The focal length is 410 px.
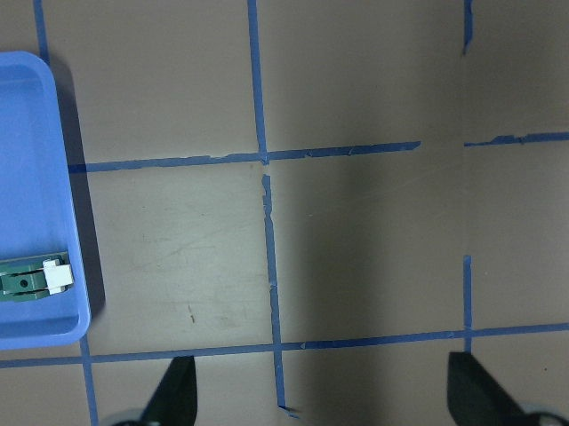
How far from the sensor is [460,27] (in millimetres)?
469

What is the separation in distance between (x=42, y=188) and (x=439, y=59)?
0.487 metres

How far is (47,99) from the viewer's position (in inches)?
17.45

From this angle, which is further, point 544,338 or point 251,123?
point 544,338

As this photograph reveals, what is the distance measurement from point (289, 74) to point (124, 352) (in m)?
0.396

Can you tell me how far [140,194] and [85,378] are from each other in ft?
0.812

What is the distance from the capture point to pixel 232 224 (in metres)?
0.497

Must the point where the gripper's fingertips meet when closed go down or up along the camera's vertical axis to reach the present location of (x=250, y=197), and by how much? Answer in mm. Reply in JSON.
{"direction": "up", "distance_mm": 78}

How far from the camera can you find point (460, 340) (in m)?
0.523

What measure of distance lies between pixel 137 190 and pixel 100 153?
0.059m

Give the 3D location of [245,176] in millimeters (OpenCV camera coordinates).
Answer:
(-49, -46, 489)

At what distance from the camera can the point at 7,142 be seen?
1.568 ft

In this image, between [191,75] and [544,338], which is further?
[544,338]

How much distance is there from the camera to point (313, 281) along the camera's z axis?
0.509 metres

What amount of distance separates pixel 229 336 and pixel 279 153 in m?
0.236

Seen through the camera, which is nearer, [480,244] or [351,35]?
[351,35]

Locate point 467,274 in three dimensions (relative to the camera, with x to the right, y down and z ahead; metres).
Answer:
(0.223, 0.075, 0.511)

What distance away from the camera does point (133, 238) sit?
1.632 feet

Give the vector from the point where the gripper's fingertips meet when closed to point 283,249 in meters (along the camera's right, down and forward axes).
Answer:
(-0.017, -0.014, 0.342)

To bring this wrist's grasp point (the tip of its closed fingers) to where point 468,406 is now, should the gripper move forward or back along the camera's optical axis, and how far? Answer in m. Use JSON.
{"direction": "back", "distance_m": 0.032}

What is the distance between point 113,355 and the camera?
0.518 m

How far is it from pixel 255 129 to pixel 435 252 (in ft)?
0.867

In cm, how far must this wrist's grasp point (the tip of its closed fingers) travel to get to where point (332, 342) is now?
37.8

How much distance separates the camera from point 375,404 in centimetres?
53.4

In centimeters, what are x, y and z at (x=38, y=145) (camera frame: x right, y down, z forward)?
(-28.9, -8.1, 47.9)
